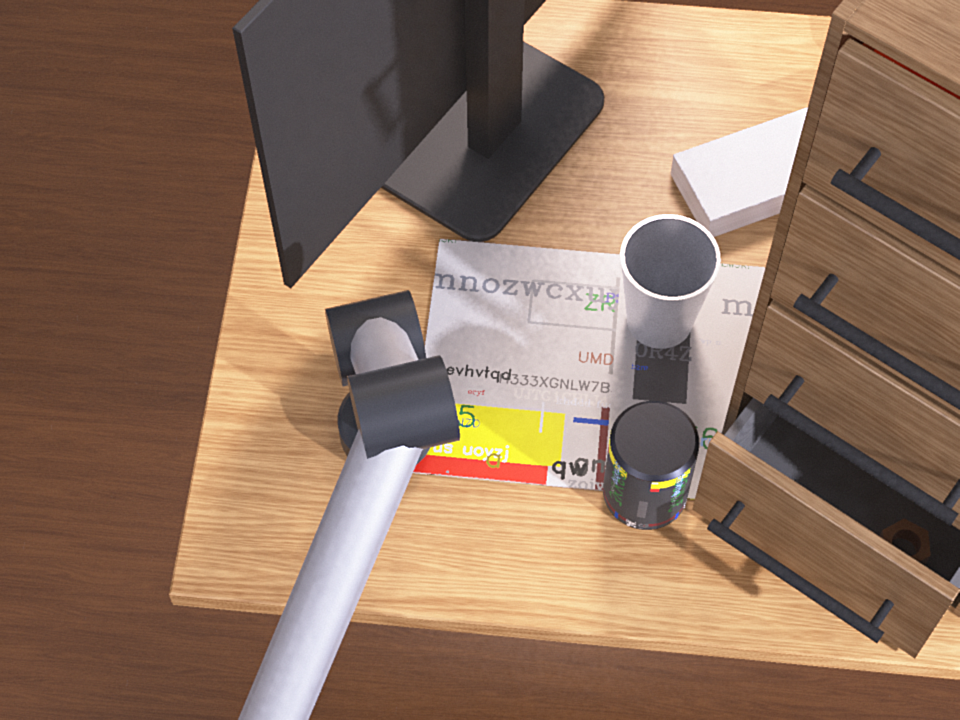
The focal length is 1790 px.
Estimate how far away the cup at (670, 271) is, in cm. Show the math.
Real size ≈ 12.3 cm
Edges: (670, 215), (670, 346)
Size in pixels = 346 - 215 = 131 px
Depth = focal length · real size / size in pixels = 1790 · 12.3 / 131 = 168.1 cm
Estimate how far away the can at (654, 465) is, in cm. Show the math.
Real size ≈ 7.1 cm
Edges: (607, 459), (693, 471)
Size in pixels = √((693 - 607)² + (471 - 459)²) = 87 px
Depth = focal length · real size / size in pixels = 1790 · 7.1 / 87 = 146.1 cm
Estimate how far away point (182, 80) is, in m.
2.932
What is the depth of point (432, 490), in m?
1.570
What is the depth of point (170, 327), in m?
2.715
